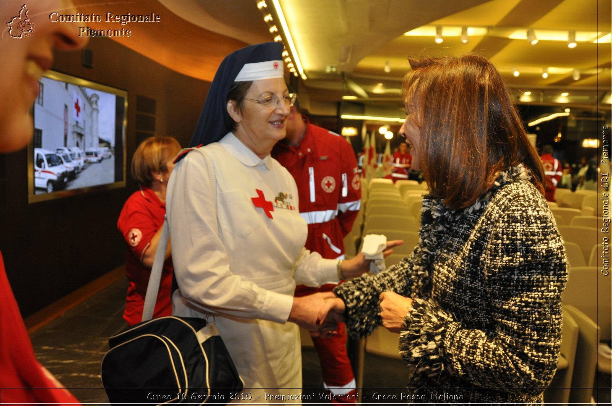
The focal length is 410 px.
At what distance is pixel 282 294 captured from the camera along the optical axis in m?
1.35

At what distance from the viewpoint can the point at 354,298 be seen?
1.49m

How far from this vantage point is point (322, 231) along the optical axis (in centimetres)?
248

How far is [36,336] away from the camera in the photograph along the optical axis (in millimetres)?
1325

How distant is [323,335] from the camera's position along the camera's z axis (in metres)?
1.50

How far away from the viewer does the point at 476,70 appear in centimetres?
106

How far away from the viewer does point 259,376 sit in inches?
56.2

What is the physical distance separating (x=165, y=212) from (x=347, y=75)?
3.74ft

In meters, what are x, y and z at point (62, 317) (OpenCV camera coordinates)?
(-0.77, 0.36, 1.28)

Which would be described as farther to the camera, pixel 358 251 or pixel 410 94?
pixel 358 251

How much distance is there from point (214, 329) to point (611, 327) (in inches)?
91.3

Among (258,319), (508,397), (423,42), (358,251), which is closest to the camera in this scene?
(508,397)

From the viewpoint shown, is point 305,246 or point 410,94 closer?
point 410,94

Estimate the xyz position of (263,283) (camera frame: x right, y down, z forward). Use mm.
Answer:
(-143, 270, 1366)

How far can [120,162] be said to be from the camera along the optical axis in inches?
53.1

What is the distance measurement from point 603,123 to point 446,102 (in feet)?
7.27

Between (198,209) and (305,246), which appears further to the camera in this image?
(305,246)

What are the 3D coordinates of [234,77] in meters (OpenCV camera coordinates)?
(-0.23, -0.40, 1.31)

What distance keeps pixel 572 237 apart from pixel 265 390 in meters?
2.59

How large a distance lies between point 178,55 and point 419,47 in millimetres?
1503

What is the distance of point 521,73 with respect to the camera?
225 centimetres

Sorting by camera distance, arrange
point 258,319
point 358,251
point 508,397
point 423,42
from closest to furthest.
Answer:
1. point 508,397
2. point 258,319
3. point 423,42
4. point 358,251

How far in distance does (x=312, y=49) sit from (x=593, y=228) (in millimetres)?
2498
